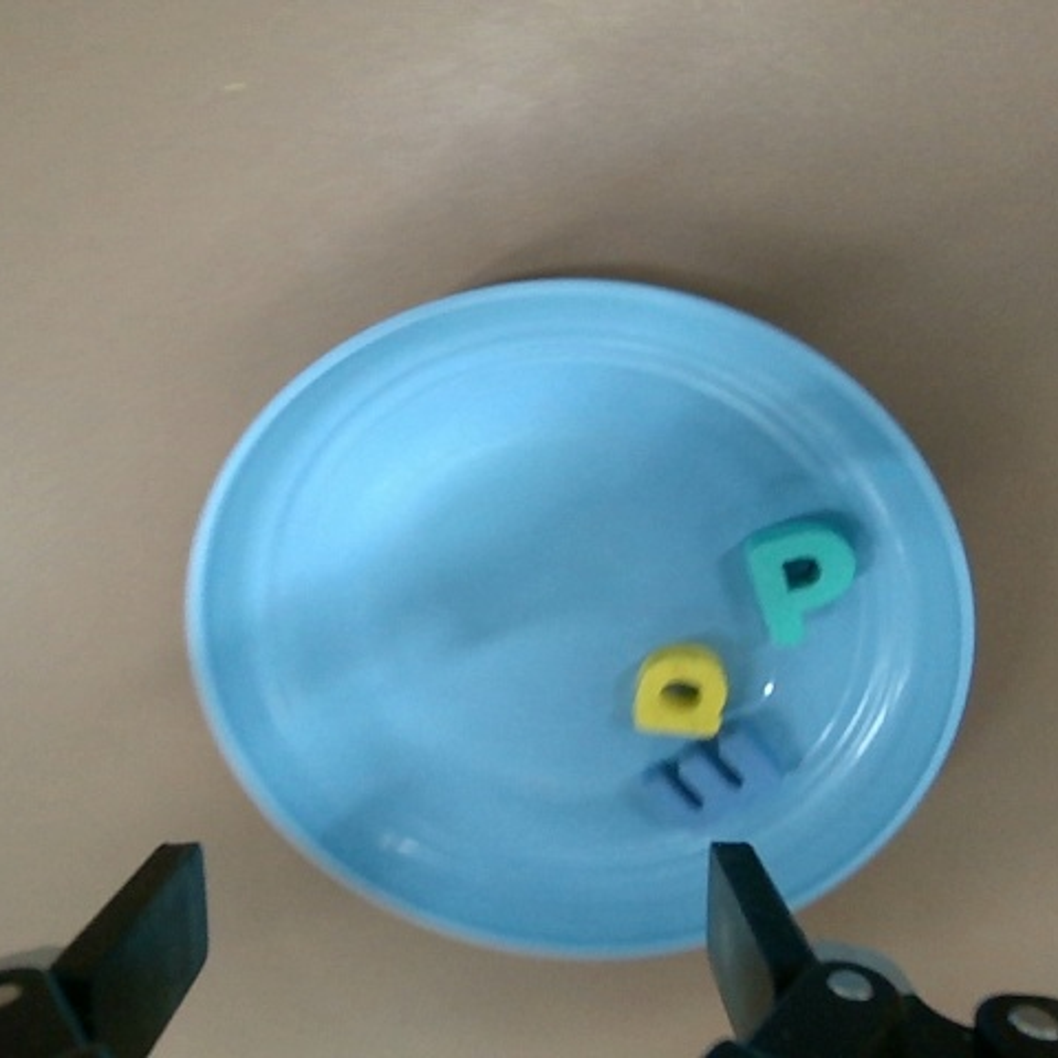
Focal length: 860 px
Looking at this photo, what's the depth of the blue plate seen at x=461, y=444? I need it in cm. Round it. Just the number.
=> 22
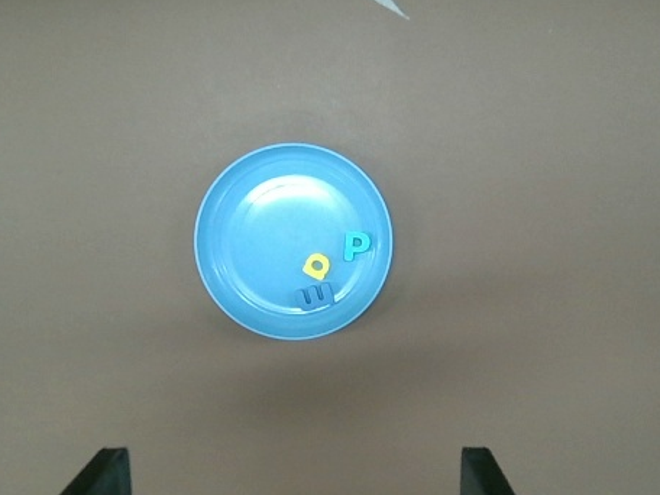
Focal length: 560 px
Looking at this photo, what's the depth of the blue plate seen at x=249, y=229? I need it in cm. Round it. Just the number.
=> 57
